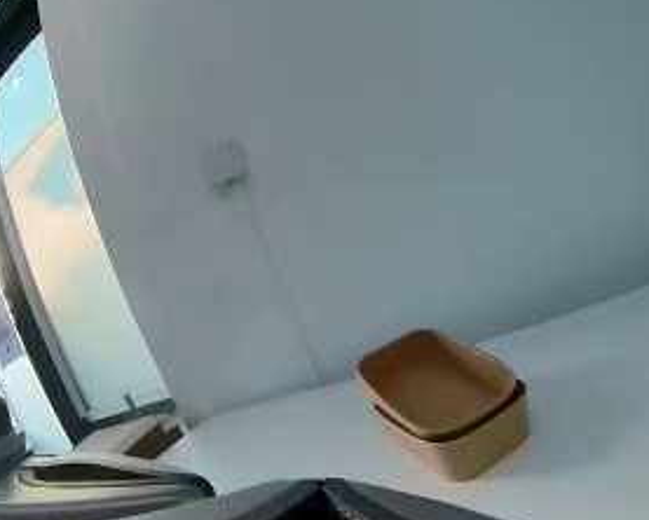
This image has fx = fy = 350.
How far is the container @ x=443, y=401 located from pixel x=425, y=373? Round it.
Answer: Somewhere around 5 cm.
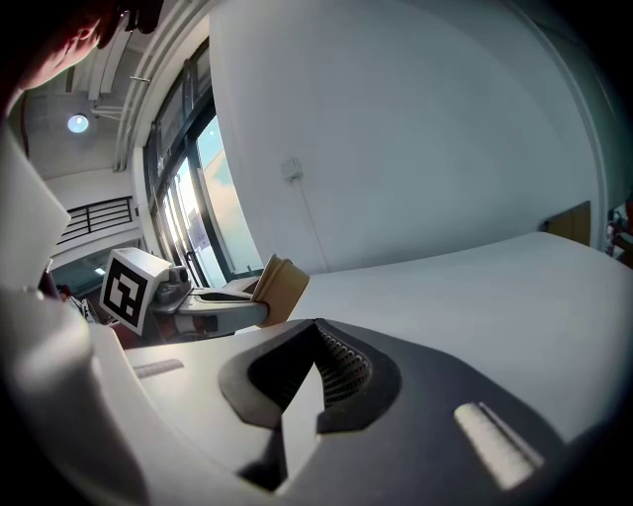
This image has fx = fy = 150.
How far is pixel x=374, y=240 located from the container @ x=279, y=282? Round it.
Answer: Somewhere around 48 cm.
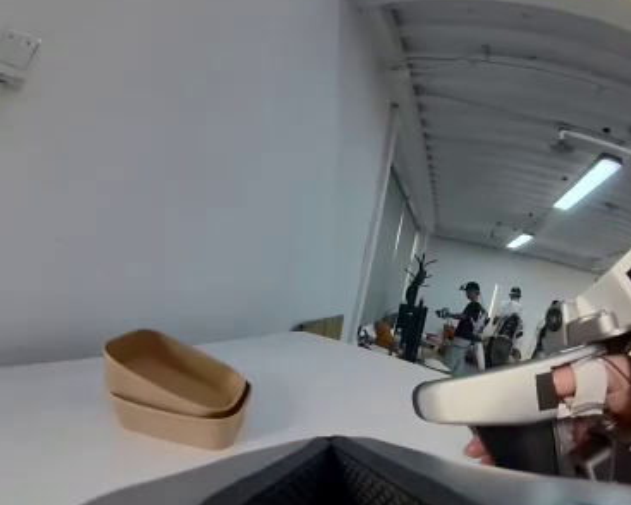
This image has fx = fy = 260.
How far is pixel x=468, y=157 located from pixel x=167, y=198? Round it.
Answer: Somewhere around 301 cm.
